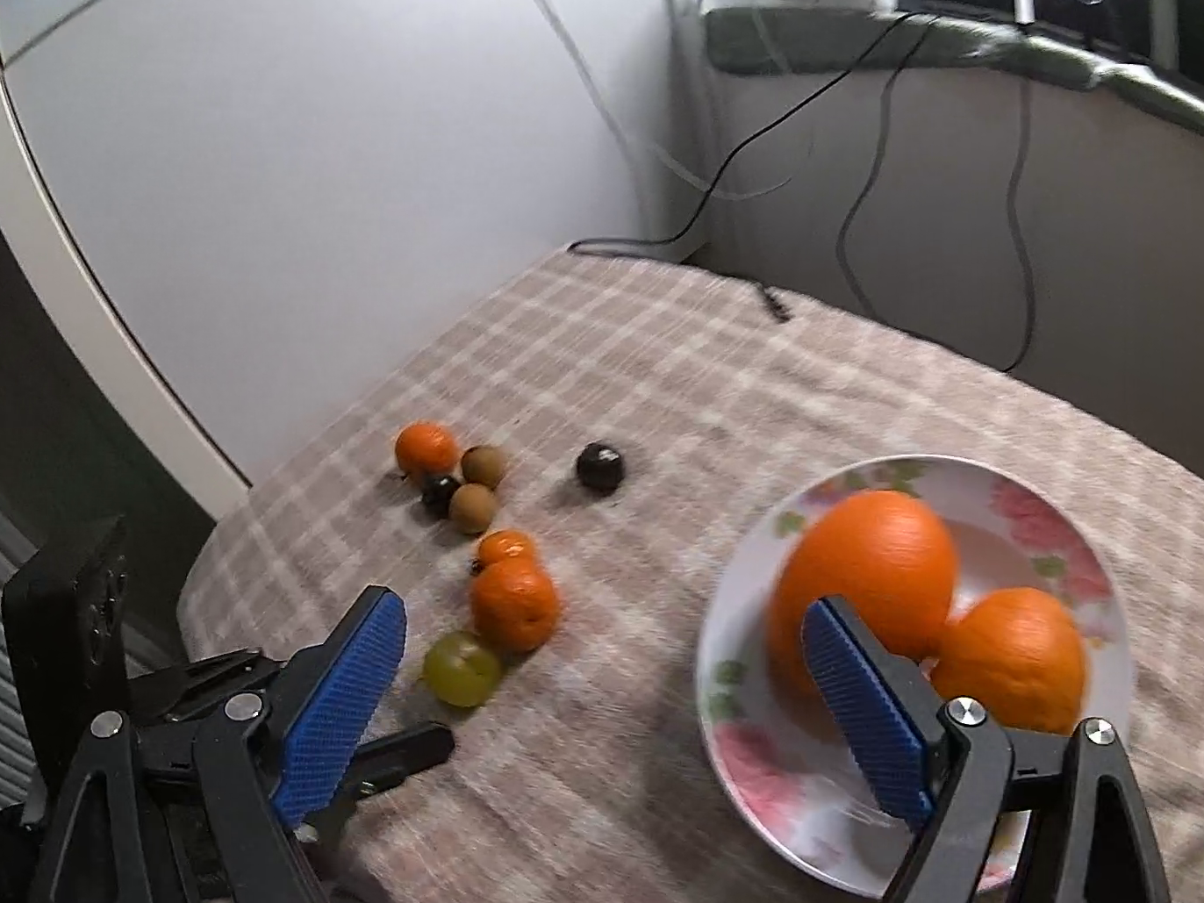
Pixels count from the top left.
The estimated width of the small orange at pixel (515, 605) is 3.6 centimeters.
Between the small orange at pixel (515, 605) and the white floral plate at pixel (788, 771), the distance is 12.2 centimeters.
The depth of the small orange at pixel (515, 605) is 21.0 centimeters.
